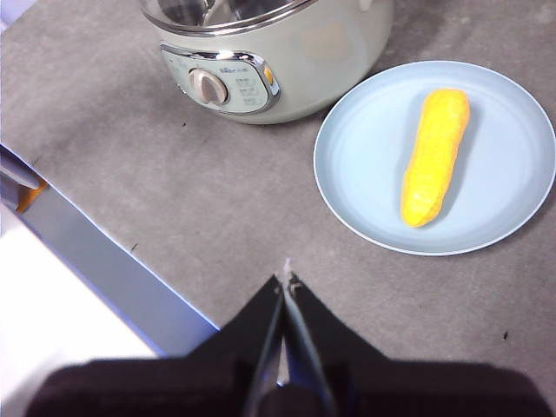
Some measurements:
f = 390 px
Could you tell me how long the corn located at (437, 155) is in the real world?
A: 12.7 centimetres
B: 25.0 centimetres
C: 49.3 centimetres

A

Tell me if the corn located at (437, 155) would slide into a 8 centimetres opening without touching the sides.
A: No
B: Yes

B

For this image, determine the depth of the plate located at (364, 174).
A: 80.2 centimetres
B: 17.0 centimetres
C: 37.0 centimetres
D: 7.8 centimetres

C

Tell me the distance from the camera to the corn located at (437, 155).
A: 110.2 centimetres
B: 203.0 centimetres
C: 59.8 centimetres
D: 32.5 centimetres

D

